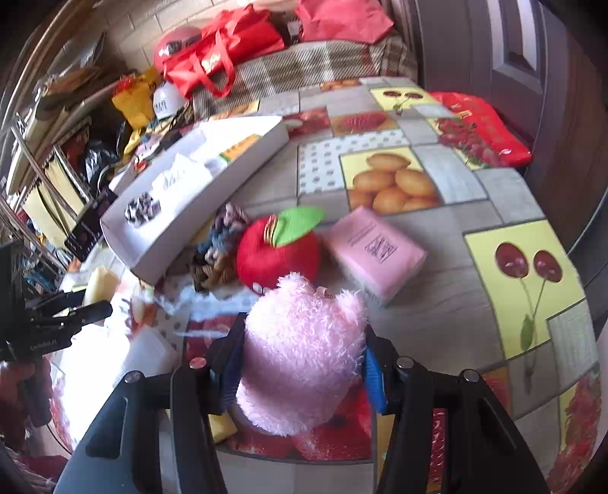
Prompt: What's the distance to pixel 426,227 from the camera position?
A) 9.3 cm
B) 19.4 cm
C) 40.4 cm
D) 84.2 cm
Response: B)

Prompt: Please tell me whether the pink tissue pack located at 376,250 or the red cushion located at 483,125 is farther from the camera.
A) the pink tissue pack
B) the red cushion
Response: B)

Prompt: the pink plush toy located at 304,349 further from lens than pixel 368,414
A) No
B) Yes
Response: A)

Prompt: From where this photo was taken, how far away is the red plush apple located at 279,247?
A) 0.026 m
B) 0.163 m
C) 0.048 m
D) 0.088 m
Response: B)

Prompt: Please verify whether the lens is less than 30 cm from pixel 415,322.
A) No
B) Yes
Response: B)

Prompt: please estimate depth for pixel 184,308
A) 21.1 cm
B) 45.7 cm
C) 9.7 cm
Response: A)

